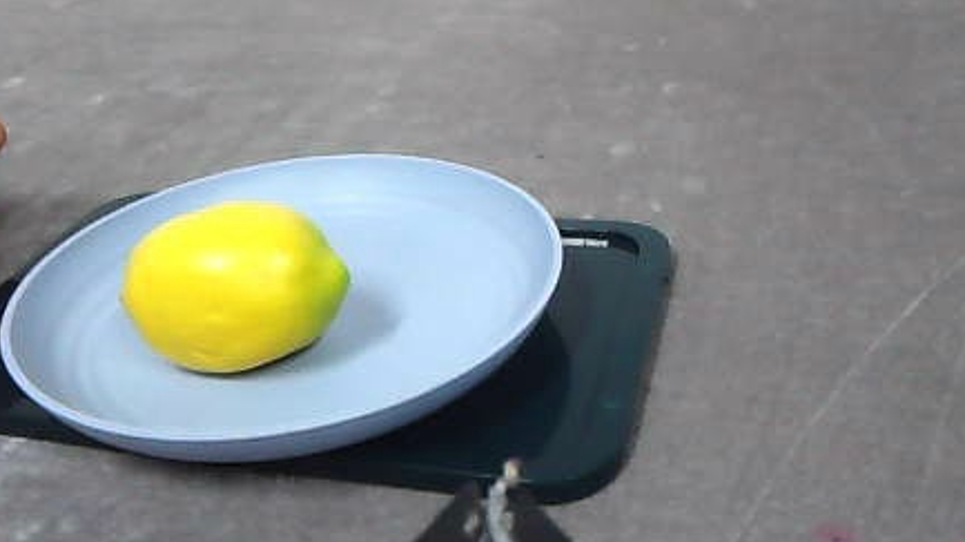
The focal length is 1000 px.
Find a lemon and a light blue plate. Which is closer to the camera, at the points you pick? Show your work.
Lemon: pixel (237, 284), depth ≈ 32.9 cm
Light blue plate: pixel (451, 250), depth ≈ 40.9 cm
Comparison: 32.9 < 40.9
Closer: lemon
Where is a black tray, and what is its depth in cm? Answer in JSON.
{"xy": [558, 409], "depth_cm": 33.1}
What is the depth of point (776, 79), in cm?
56.5
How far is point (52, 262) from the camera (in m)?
0.39
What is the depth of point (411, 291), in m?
0.39
